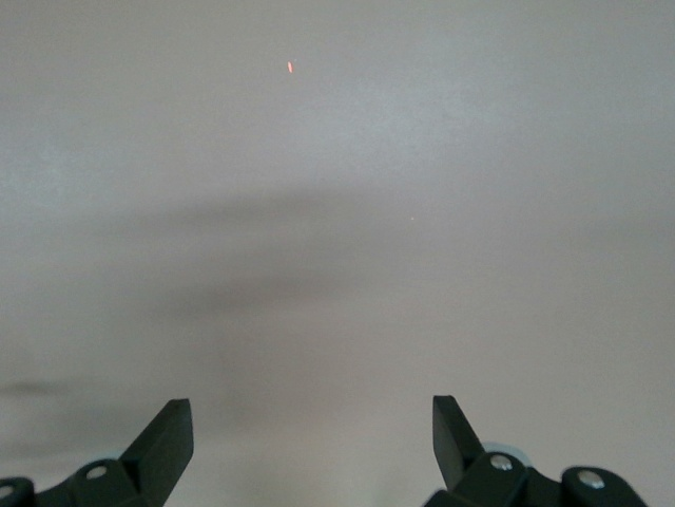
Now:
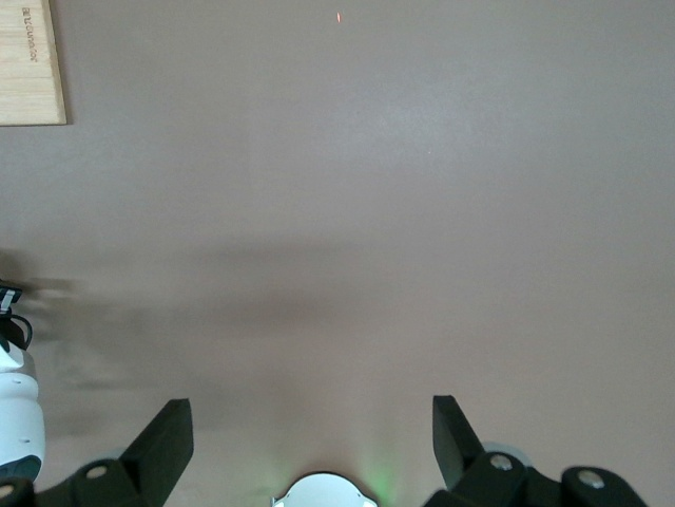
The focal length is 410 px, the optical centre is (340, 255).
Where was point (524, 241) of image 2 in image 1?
[527, 311]
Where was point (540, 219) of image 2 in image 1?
[544, 285]
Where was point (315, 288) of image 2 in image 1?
[289, 384]
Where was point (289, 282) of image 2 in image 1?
[258, 379]
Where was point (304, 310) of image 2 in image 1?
[278, 408]
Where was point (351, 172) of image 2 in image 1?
[319, 251]
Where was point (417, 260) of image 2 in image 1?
[404, 343]
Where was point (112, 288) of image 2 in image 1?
[48, 403]
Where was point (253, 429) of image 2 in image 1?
out of view
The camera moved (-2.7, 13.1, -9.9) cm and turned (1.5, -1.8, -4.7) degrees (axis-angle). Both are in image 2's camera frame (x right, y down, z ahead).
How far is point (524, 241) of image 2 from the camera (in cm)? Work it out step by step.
In image 1: (527, 311)
Lens distortion: small
Corrected for the turn = (527, 311) rotated by (-1.5, 1.8, 4.7) degrees = (538, 339)
Parallax in y = 339 - 241 = 98 px
Pixels from centre = 339 - 255 = 84 px
Depth = (focal length × move down - pixels from centre × move ahead) / parallax = (410 × 13.1 - 84 × (-9.9)) / 98 = (5371 - (-831.6)) / 98 = 6202.6 / 98 = 63.3 cm
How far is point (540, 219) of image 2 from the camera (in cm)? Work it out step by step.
In image 1: (544, 285)
Lens distortion: small
Corrected for the turn = (544, 285) rotated by (-1.5, 1.8, 4.7) degrees = (557, 314)
Parallax in y = 314 - 219 = 95 px
Pixels from centre = 314 - 255 = 59 px
Depth = (focal length × move down - pixels from centre × move ahead) / parallax = (410 × 13.1 - 59 × (-9.9)) / 95 = (5371 - (-584.1)) / 95 = 5955.1 / 95 = 62.7 cm
